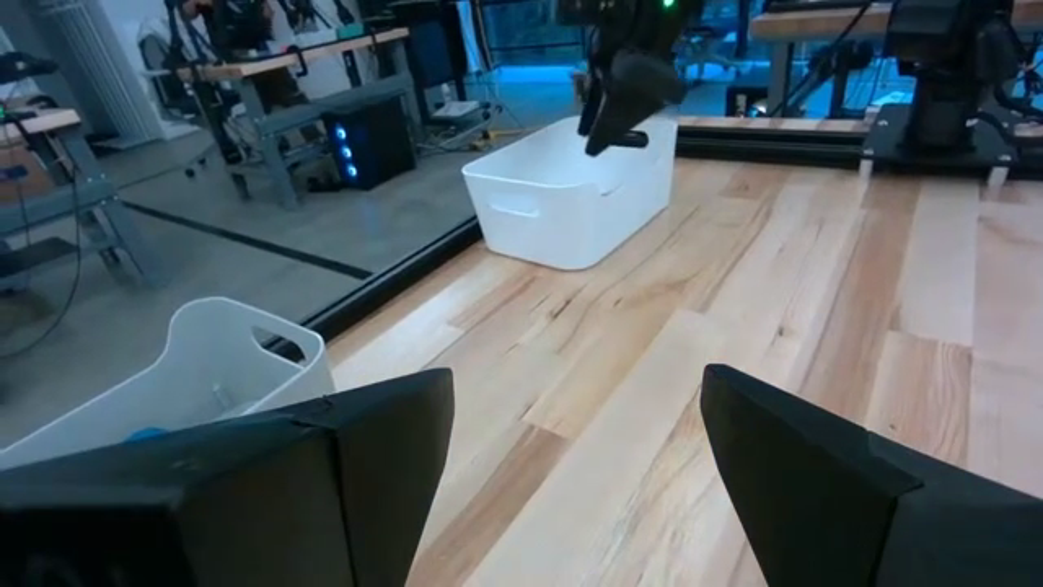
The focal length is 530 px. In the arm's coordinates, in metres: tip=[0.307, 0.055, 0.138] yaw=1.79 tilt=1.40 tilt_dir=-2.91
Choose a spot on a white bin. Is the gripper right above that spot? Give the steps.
White bin: pixel (563, 201)
Spot straight below the gripper: below the image
Error right in the image: about 0.012 m
Error up in the image: about 0.324 m
Image right, in the arm's axes = (cos(yaw), sin(yaw)) = (cos(1.79), sin(1.79)) = (-0.217, 0.976)
Image up, in the arm's axes = (-sin(yaw), cos(yaw)) = (-0.976, -0.217)
Move = error right * image right + error up * image up = 0.012 * (-0.217, 0.976) + 0.324 * (-0.976, -0.217) = (-0.319, -0.059) m
New position = tip + move = (0.307, 0.055) + (-0.319, -0.059) = (-0.012, -0.004) m
Distance to move = sqrt((-0.319)^2 + (-0.059)^2) = 0.324 m
Lined up (within 0.02 m)? 0.324 >= 0.02, so no
